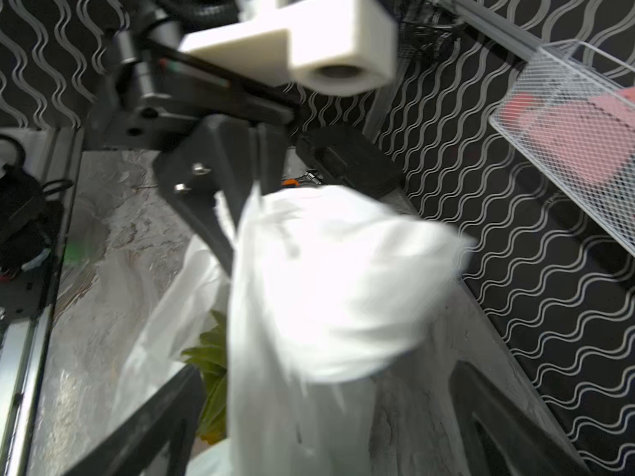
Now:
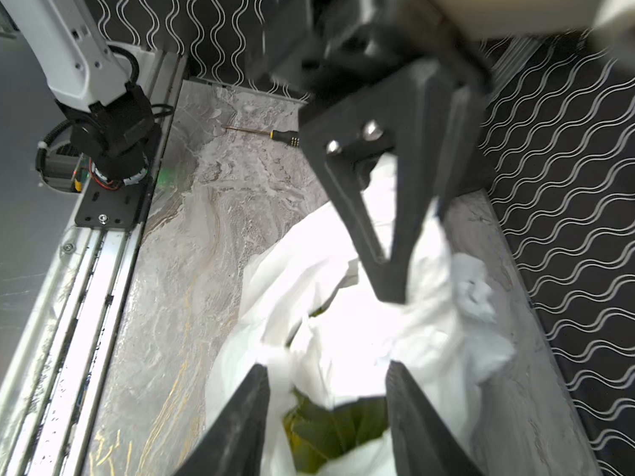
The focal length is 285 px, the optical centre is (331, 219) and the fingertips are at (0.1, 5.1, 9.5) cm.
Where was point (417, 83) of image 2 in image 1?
[211, 129]
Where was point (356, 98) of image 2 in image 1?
[182, 148]
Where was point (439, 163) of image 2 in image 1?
[253, 180]
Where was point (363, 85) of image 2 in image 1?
[184, 138]
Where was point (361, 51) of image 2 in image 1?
[158, 117]
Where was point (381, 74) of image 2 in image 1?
[188, 128]
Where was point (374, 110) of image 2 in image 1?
[192, 154]
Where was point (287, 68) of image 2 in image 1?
[116, 138]
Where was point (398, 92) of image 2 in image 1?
[202, 138]
